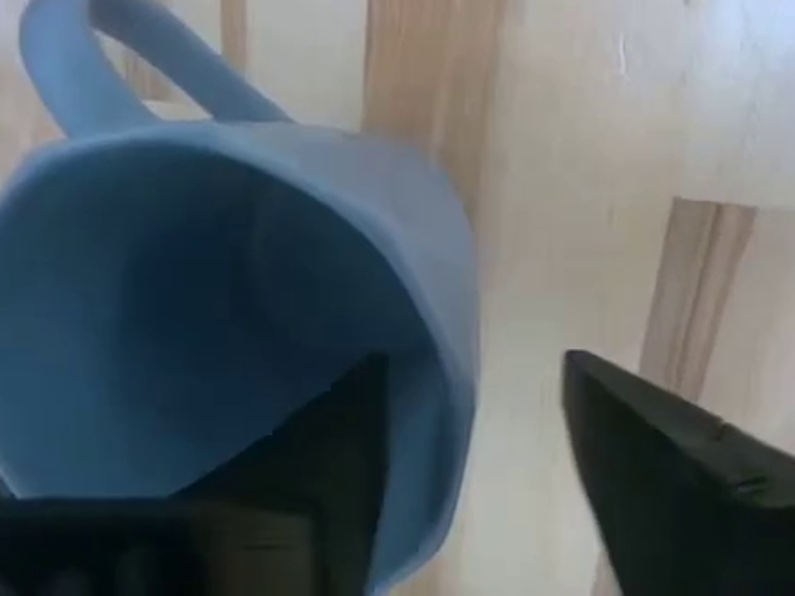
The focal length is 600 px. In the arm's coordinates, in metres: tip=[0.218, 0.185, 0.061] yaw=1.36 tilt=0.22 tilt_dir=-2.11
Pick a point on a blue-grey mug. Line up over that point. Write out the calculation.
Blue-grey mug: pixel (181, 340)
Where the gripper would land: (505, 268)
Error right in the picture ≈ -0.067 m
Error up in the picture ≈ -0.004 m
Picture right, in the arm's axes = (cos(yaw), sin(yaw)) = (cos(1.36), sin(1.36)) = (0.209, 0.978)
Picture up, in the arm's axes = (-sin(yaw), cos(yaw)) = (-0.978, 0.209)
Move = error right * picture right + error up * picture up = -0.067 * (0.209, 0.978) + (-0.004) * (-0.978, 0.209) = (-0.010, -0.066) m
New position = tip + move = (0.218, 0.185) + (-0.010, -0.066) = (0.208, 0.119) m
Length of the move = sqrt((-0.010)^2 + (-0.066)^2) = 0.067 m
Already lined up (within 0.02 m)? 0.067 >= 0.02, so no
